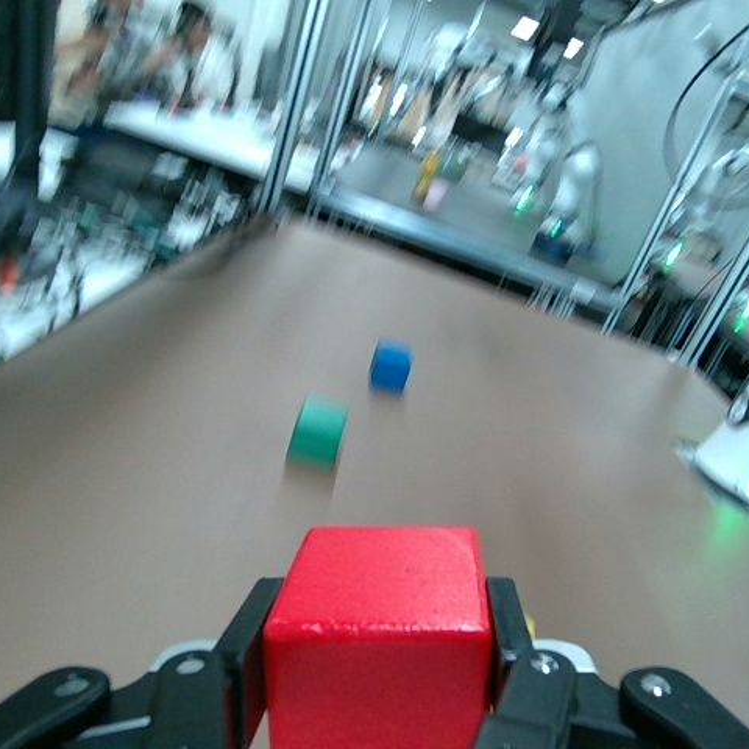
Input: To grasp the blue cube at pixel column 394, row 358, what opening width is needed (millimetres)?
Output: I'd estimate 52 millimetres.
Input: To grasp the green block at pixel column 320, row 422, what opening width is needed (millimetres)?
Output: I'd estimate 51 millimetres.
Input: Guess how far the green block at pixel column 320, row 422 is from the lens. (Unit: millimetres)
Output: Estimated at 647 millimetres.
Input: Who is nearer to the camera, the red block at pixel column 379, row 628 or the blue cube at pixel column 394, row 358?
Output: Should be the red block.
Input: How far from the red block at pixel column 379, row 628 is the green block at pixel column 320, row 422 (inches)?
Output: Roughly 21.1 inches in a straight line.
